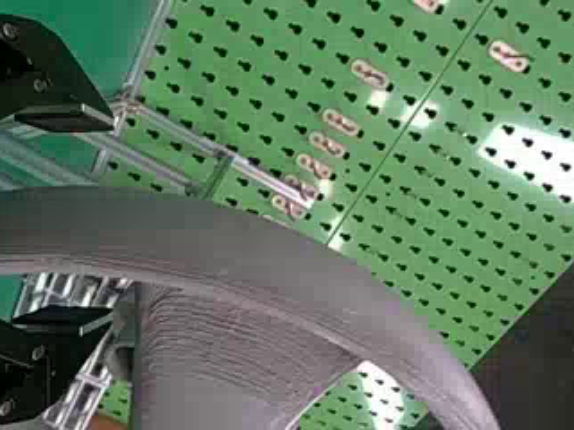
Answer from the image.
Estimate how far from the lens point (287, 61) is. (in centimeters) The camera is 70.9 centimeters from point (287, 61).
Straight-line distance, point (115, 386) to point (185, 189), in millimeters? Approximately 700 millimeters.
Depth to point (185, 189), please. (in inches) Roughly 21.4 inches from the viewpoint.
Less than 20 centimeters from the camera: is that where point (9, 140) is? no
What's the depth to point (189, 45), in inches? It's 27.5 inches away.
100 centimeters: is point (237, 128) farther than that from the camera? no
